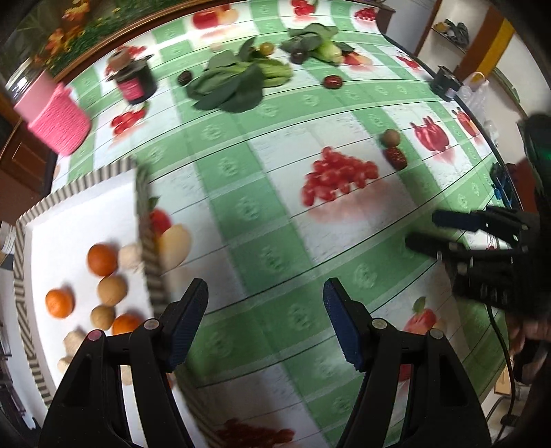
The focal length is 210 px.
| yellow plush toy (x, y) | no yellow plush toy in this image |
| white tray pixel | (86,179) |
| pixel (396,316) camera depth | 15 cm |
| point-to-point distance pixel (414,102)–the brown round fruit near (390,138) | 16 cm |
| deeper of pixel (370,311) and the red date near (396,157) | the red date near (396,157) |
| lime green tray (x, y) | can't see any lime green tray |
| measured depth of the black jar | 20 cm |
